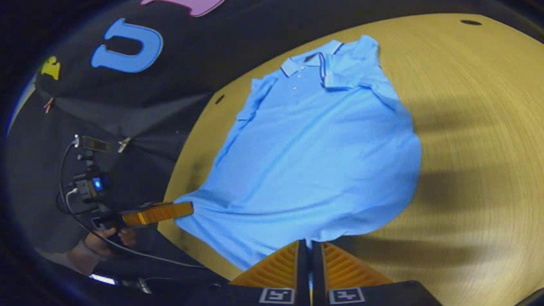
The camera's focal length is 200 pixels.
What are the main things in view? a polo shirt, a table, grippers, cables and wall letters
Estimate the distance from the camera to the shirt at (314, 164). Somewhere near 25.3 centimeters.
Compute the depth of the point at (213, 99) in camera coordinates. Looks like 81.0 centimeters.
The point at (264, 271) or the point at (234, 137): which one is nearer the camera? The point at (264, 271) sits closer.
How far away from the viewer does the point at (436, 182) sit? Depth: 13.3 centimeters.
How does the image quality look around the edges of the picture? The edges are dark and curved, as if seen through a wide fisheye lens.
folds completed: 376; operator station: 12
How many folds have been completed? 376 folds
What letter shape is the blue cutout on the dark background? a letter U
